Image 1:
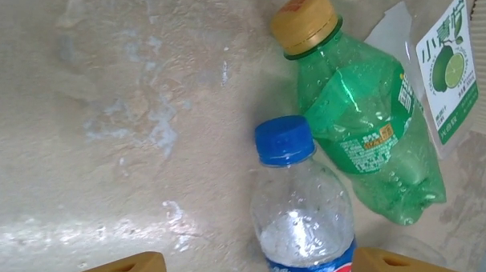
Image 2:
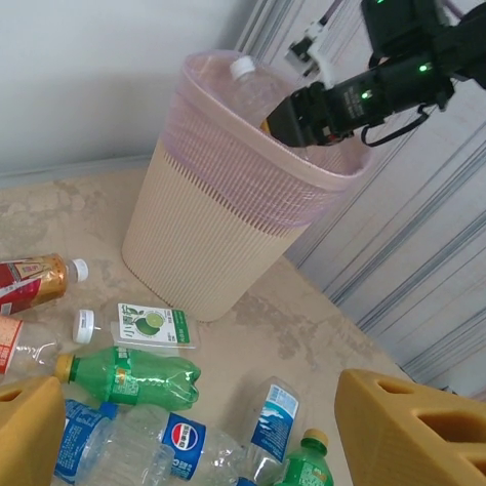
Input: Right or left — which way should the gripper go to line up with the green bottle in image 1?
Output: right
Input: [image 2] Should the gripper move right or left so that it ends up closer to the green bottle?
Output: left
